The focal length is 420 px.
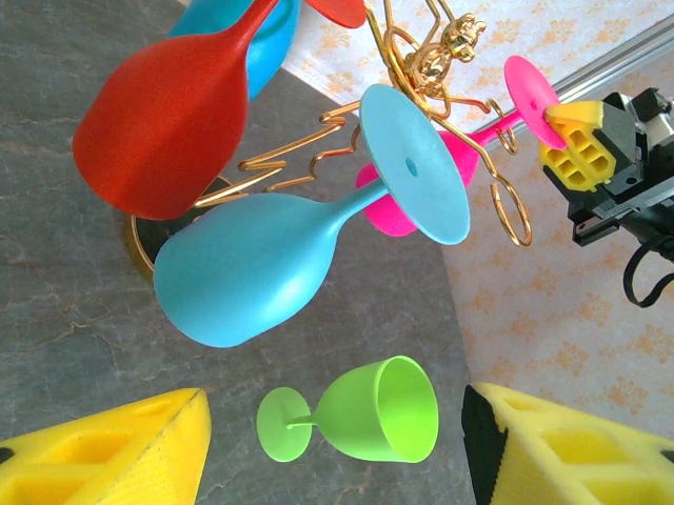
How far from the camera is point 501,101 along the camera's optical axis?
832 mm

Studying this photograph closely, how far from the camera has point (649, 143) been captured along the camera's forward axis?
1.021 feet

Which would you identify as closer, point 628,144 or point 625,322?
point 628,144

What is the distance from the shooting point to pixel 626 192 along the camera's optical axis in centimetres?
29.6

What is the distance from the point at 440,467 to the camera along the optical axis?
0.607 m

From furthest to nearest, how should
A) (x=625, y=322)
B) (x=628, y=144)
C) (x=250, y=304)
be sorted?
(x=625, y=322)
(x=628, y=144)
(x=250, y=304)

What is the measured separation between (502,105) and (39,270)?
0.841 meters

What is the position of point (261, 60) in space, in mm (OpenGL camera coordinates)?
(-54, 148, -316)

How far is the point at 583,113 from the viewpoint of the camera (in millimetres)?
289

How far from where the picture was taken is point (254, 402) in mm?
428

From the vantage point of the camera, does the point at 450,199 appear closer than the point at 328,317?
Yes

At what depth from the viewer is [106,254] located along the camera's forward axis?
1.231 feet

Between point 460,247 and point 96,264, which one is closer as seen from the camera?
point 96,264

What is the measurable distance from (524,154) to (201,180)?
783 mm

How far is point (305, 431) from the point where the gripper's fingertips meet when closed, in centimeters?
39.9

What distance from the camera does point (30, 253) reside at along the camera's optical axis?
332mm

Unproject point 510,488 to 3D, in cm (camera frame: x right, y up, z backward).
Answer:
(3.0, -4.0, -6.9)

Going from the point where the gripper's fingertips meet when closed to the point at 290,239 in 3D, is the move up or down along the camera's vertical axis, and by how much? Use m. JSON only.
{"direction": "up", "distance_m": 0.042}

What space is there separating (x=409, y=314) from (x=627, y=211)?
421 mm

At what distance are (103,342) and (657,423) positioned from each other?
0.761 metres

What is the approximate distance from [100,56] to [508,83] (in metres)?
0.418

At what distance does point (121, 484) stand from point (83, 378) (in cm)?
32.3

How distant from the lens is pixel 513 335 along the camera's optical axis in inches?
31.29

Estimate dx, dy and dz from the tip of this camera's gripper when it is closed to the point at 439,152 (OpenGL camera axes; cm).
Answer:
(5.1, 8.4, -10.6)

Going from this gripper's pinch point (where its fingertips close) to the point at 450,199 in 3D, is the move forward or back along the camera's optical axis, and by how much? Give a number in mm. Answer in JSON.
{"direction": "forward", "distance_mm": 94}

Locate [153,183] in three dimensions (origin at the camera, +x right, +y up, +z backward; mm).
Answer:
(-102, 40, -236)

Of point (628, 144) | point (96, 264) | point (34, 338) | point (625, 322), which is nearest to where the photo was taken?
point (628, 144)
